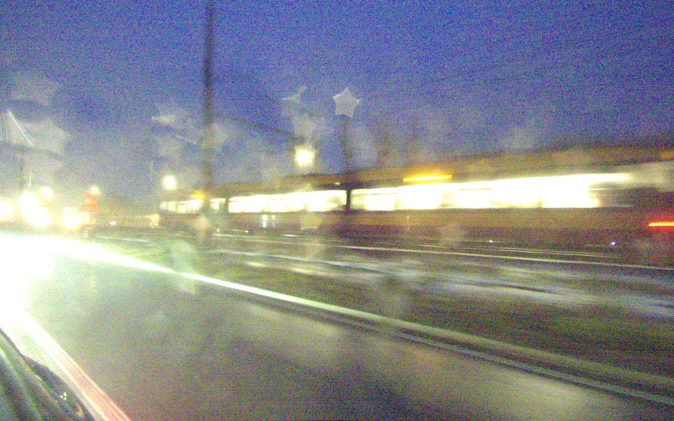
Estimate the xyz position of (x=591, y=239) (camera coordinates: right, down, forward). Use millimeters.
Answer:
(8314, 931, 11224)

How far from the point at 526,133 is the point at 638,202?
393cm

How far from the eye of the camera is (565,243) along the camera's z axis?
11799mm

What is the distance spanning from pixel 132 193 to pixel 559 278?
77.7 feet

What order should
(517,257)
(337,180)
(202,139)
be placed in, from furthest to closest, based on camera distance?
(337,180), (202,139), (517,257)

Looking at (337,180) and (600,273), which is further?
(337,180)

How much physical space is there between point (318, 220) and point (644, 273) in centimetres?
1417

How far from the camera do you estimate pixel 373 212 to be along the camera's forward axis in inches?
663

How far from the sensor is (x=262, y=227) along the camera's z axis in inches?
883

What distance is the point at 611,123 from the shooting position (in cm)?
1095

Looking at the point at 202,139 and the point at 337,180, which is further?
the point at 337,180

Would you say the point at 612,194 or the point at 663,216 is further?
the point at 612,194

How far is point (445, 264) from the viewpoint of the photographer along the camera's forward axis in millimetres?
8972

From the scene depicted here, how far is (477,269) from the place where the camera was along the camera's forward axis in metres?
8.38

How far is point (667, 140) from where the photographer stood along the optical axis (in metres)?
10.2

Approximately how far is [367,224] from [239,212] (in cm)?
1085

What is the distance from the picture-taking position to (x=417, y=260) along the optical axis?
386 inches

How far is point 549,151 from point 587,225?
8.87 feet

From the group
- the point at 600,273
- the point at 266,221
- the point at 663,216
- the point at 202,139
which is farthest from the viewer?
the point at 266,221

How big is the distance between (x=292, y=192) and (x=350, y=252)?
32.5 feet

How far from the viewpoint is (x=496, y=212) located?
13149 millimetres

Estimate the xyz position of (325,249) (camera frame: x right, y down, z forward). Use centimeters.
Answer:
(-21, 131, 1182)

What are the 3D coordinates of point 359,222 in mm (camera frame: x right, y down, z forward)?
(1367, 658, 17328)
